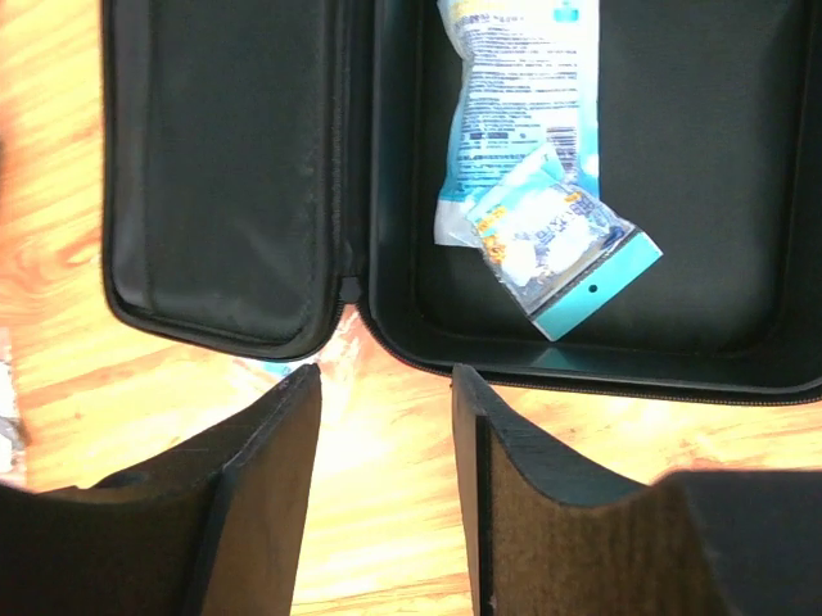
If you cropped inward from the right edge of this photo, which would be cut off first, the pale blue packet at column 523, row 41 or the kit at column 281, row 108?
The pale blue packet.

One person says the kit is left of the pale blue packet at column 523, row 41 in the camera view; another says right. Which word did the correct person use: right or left?
Left.

